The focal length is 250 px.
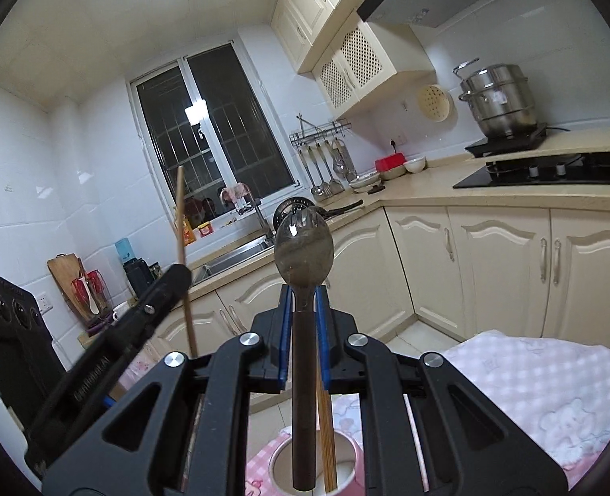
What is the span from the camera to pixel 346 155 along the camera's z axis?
1.63 metres

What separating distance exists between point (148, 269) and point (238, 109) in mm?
1198

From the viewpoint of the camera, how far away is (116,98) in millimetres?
1102

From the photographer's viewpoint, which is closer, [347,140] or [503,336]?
[503,336]

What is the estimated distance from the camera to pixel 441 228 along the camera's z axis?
0.83 meters

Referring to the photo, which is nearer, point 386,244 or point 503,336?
point 503,336

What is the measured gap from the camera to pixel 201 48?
1265mm

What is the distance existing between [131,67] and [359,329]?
7.825 ft

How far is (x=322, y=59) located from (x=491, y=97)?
3.873ft

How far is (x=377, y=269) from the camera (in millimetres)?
1182

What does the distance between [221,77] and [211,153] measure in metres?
0.60

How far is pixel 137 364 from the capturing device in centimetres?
83.1

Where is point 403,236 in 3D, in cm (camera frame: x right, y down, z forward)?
(46.0, -5.1, 108.8)

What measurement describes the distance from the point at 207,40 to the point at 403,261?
2.07 m

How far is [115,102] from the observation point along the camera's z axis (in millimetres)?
1107

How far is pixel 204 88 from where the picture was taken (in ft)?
4.51

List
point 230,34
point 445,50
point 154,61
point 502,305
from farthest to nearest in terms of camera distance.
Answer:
point 230,34
point 154,61
point 445,50
point 502,305

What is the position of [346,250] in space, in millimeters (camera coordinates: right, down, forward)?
(188, 10, 1113)

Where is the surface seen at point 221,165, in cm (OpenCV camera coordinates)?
(-56.2, -54.7, 150.9)

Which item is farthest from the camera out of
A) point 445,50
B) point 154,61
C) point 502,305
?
point 154,61

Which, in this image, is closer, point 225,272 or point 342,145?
point 225,272

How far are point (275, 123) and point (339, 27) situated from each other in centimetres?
79.7

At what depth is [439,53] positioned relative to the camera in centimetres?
81.9
